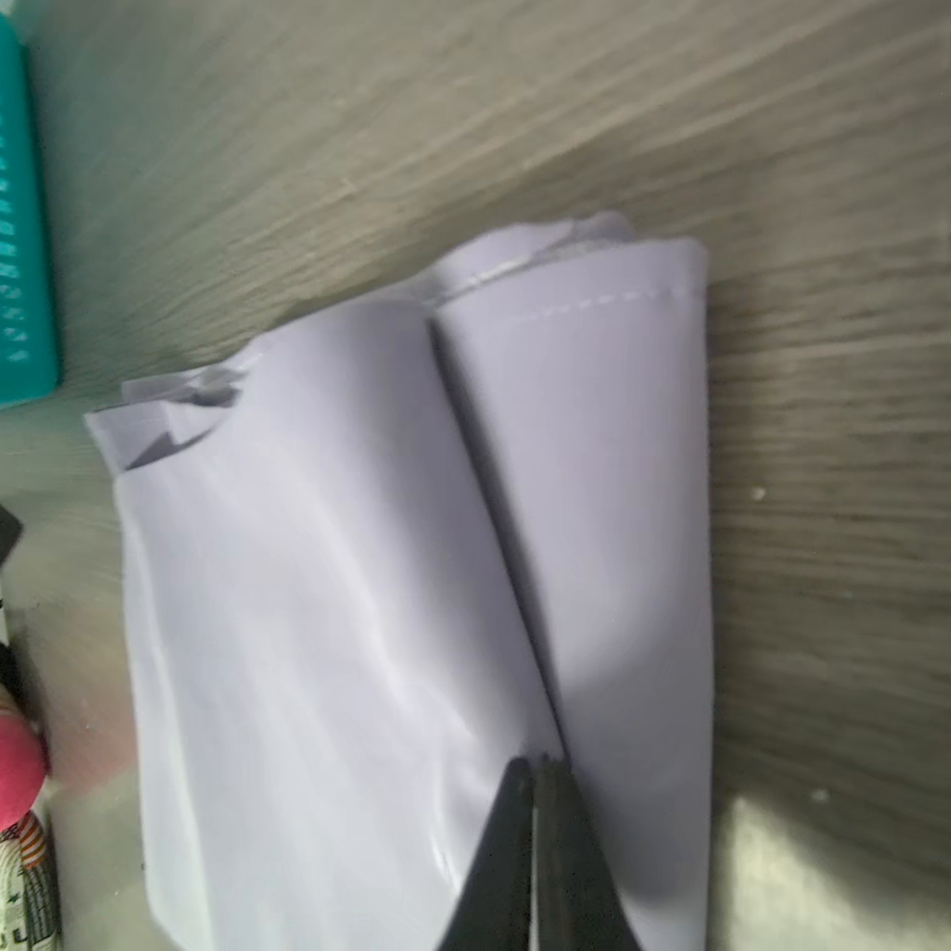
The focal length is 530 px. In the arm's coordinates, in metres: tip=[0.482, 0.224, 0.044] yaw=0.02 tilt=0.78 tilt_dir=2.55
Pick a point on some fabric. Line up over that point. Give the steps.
Fabric: pixel (475, 609)
Spot straight below the gripper: (602, 732)
Offset right in the image ≈ -0.012 m
Offset up in the image ≈ 0.028 m
Image right, in the arm's axes = (cos(yaw), sin(yaw)) = (cos(0.02), sin(0.02)) = (1.000, 0.020)
Image up, in the arm's axes = (-sin(yaw), cos(yaw)) = (-0.020, 1.000)
Move = offset right * image right + offset up * image up = -0.012 * (1.000, 0.020) + 0.028 * (-0.020, 1.000) = (-0.013, 0.028) m
New position = tip + move = (0.482, 0.224) + (-0.013, 0.028) = (0.469, 0.252) m
Length of the move = sqrt((-0.013)^2 + 0.028^2) = 0.031 m
Lined up already (within 0.02 m)? 0.031 >= 0.02, so no
